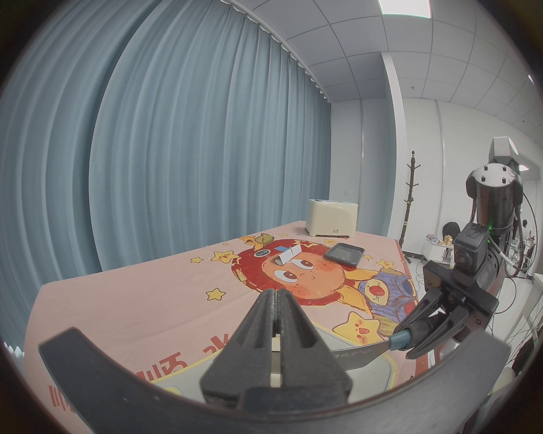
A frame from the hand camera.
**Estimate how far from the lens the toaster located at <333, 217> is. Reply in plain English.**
From the viewpoint of this photo, the toaster located at <333, 217> is 0.621 m away.

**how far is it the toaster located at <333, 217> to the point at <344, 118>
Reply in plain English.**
The segment joining the toaster located at <333, 217> and the point at <344, 118> has a length of 2.882 m.

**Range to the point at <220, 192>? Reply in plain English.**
In this image, the depth of the point at <220, 192> is roughly 1.009 m.

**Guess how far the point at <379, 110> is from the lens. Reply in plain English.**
In camera coordinates, the point at <379, 110> has a depth of 1.951 m.

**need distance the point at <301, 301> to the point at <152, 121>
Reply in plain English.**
The point at <152, 121> lies at a distance from the point at <301, 301> of about 1.075 m.

